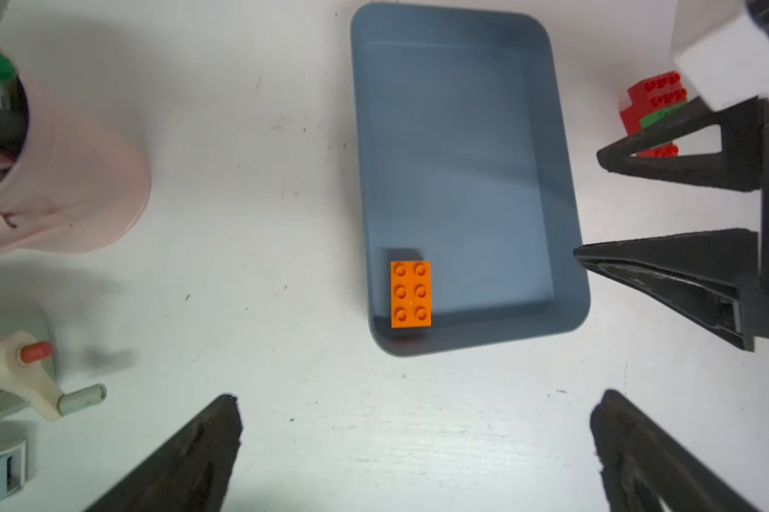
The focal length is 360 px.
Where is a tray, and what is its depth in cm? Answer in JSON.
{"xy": [467, 31], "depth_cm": 33.8}
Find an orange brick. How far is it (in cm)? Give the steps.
Location: (410, 293)
Opposite edges: (390, 294), (430, 294)
Apparent span = 430 - 390 = 40 px
Real span ~ 3.2 cm
Depth = focal length * real span / apparent span = 360 * 3.2 / 40 = 28.8 cm
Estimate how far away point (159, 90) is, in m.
0.29
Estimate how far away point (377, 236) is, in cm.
30.8
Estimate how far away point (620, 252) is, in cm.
18.3
